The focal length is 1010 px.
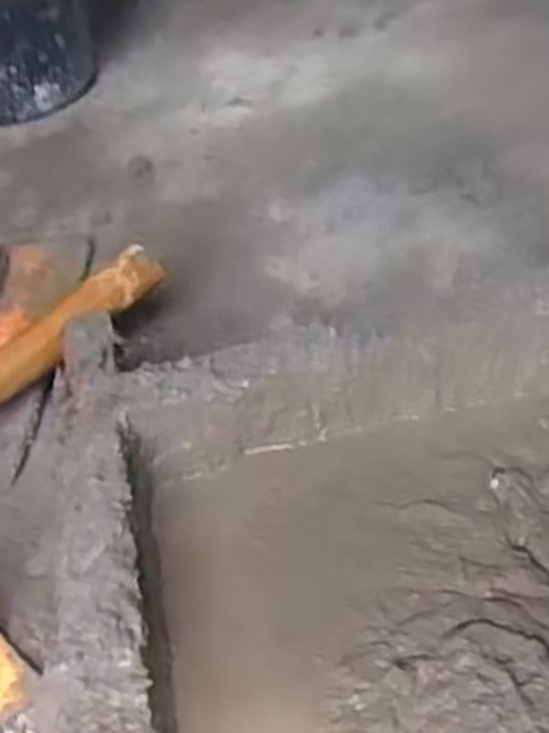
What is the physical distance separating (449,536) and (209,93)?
2.790 ft

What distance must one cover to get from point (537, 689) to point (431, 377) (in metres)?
0.235

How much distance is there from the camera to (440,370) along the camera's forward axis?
2.180 feet

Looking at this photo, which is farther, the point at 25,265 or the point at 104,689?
the point at 25,265

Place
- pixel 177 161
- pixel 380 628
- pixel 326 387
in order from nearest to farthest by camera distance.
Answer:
pixel 380 628, pixel 326 387, pixel 177 161

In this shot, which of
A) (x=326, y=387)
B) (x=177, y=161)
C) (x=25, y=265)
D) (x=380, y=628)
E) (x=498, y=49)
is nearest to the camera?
(x=380, y=628)

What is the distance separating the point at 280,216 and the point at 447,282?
8.22 inches

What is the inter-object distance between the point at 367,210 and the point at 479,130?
161mm

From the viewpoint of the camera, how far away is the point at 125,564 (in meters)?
0.527

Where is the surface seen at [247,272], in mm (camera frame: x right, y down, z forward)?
(-24, -85, 964)

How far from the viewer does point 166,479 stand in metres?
0.664

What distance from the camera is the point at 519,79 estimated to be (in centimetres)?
118.0

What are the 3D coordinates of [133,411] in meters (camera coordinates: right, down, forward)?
(-0.087, 0.029, 0.641)

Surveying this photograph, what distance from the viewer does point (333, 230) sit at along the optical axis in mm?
1006

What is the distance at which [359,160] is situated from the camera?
1.107m

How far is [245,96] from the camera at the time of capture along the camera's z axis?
4.196 feet

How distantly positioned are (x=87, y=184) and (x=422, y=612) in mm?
736

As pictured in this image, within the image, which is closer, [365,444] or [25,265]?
[365,444]

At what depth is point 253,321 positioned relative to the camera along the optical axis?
91.1 centimetres

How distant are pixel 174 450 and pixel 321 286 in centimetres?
30.9

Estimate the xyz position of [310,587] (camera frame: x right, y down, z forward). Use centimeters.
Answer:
(2.1, 13.1, 58.7)

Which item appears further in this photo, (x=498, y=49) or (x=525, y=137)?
(x=498, y=49)

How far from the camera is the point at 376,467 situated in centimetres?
65.6
